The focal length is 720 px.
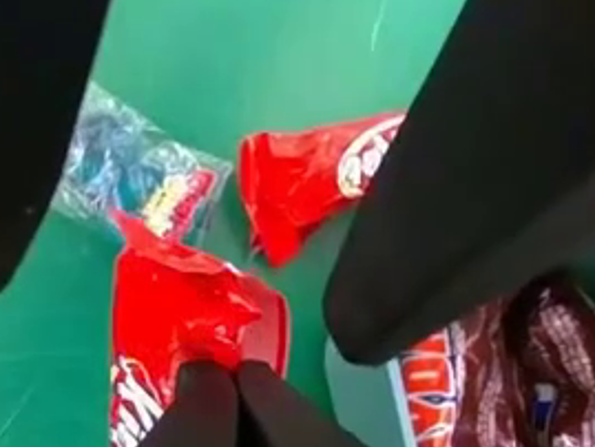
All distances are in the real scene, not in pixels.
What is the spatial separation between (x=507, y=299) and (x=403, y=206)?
0.128m

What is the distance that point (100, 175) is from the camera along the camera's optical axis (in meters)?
0.189

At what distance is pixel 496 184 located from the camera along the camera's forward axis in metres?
0.075

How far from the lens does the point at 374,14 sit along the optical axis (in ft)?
0.778

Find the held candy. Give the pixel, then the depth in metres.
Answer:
(195,304), 0.108 metres

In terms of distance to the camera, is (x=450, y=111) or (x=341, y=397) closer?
(x=450, y=111)

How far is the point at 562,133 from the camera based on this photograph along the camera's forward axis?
2.81 inches

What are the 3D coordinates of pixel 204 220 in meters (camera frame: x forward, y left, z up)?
(0.198, 0.026, 0.001)

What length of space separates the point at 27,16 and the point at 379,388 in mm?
126

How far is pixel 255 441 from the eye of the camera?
8.1 cm

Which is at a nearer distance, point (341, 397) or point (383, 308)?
point (383, 308)

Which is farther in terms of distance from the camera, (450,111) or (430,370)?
(430,370)

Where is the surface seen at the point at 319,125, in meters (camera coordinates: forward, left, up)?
(0.221, -0.005, 0.029)

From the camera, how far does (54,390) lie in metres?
0.177

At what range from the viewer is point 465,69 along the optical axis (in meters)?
0.083

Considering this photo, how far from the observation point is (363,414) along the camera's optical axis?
17.1 cm

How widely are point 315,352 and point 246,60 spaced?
8.8cm
